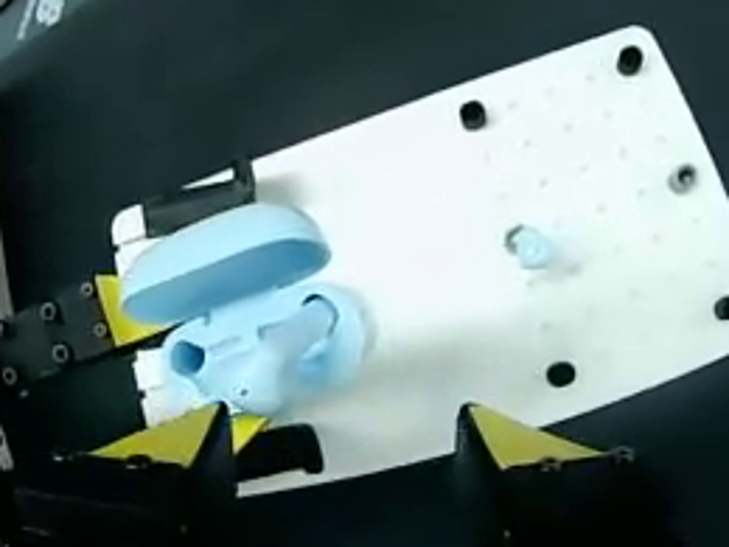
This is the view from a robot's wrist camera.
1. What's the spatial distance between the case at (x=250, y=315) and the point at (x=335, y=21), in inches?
8.8in
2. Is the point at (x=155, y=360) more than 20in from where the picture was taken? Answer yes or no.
no
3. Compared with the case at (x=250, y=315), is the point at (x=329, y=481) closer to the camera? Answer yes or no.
no
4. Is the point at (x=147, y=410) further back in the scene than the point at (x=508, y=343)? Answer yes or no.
yes
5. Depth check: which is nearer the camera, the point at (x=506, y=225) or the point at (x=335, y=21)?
the point at (x=506, y=225)
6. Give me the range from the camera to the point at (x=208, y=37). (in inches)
12.6in
